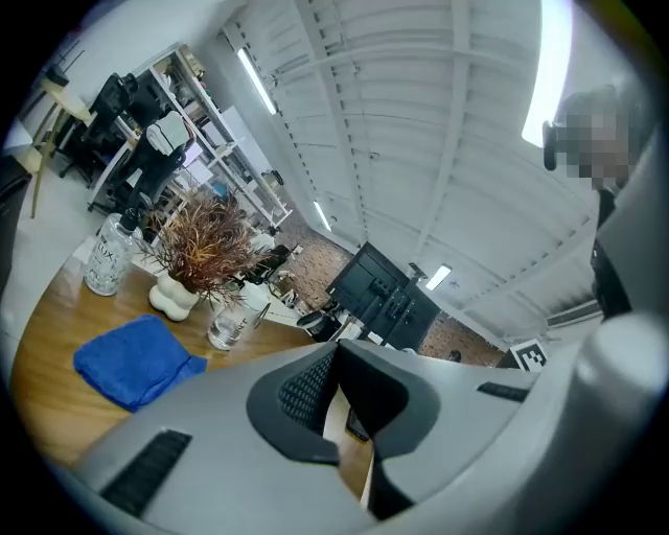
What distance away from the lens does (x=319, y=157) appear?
2.744 m

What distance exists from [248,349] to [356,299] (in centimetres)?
124.4

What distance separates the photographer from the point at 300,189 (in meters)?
3.990

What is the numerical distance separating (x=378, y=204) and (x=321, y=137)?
1598 mm

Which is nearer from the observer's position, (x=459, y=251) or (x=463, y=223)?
(x=463, y=223)

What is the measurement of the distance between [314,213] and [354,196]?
2.105 m

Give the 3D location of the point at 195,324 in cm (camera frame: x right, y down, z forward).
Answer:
(-31.7, 13.1, 27.6)

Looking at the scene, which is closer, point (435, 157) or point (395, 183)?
point (435, 157)

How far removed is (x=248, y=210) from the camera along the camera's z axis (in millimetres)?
3085

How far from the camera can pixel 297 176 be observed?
365.6 cm

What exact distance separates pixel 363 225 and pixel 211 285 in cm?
375.5

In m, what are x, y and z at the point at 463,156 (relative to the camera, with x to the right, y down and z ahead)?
(1.362, -1.189, 1.202)

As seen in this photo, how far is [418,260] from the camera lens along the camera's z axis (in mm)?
3351

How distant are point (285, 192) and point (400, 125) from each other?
324.8 cm

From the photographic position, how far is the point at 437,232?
2.363m

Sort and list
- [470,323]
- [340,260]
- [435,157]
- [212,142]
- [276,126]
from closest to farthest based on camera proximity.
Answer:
[435,157] < [212,142] < [276,126] < [470,323] < [340,260]

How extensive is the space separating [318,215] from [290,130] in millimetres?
2624

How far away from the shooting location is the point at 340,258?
4778 millimetres

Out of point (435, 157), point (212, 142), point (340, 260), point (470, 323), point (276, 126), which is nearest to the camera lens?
point (435, 157)

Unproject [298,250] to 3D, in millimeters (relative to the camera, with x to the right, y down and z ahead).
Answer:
(-1188, -524, 4849)

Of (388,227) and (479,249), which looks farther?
(388,227)

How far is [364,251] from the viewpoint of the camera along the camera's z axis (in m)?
1.641

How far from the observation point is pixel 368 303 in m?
1.524
